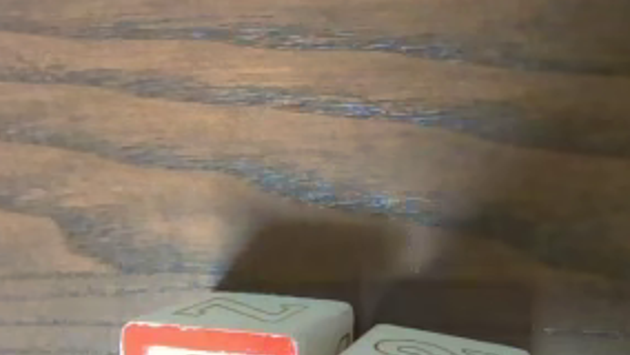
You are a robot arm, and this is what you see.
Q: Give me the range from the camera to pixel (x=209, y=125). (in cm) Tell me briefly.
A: Estimated at 14.4 centimetres.
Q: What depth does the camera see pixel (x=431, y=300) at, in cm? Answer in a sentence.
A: It's 13.0 centimetres away.
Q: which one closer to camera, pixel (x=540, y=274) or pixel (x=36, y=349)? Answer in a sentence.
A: Pixel (x=540, y=274) is in front.
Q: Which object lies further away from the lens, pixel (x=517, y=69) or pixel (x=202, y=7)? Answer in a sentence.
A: Pixel (x=202, y=7) sits farther back.
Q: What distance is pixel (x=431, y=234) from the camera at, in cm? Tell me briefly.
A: Roughly 13.0 centimetres from the viewpoint.
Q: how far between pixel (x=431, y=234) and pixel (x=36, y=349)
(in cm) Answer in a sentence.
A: I get 8.9 centimetres.
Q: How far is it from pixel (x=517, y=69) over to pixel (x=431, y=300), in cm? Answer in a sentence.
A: It's about 4.4 centimetres.
